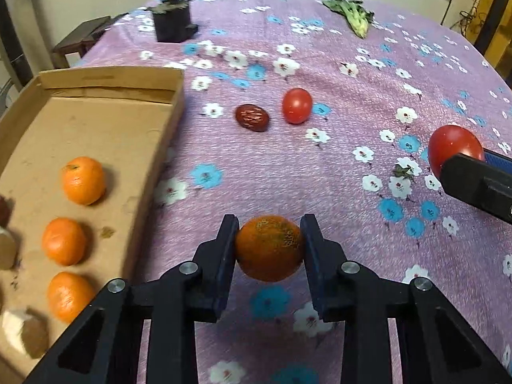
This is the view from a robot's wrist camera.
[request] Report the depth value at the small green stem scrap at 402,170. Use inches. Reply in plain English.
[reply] The small green stem scrap at 402,170 is at a depth of 7.8in.
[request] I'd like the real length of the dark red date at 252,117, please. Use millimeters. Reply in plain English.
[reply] Taking its longest dimension, the dark red date at 252,117 measures about 32mm.
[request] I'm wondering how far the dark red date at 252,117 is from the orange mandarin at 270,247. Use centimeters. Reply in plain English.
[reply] Straight-line distance, the orange mandarin at 270,247 to the dark red date at 252,117: 12.8cm.
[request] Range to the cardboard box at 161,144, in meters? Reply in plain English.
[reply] From where the picture was taken, the cardboard box at 161,144 is about 0.162m away.
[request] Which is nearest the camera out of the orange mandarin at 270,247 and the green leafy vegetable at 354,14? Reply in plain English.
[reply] Of the orange mandarin at 270,247 and the green leafy vegetable at 354,14, the shallower in depth is the orange mandarin.
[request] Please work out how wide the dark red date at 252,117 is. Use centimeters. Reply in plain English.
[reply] The dark red date at 252,117 is approximately 2.1cm in width.
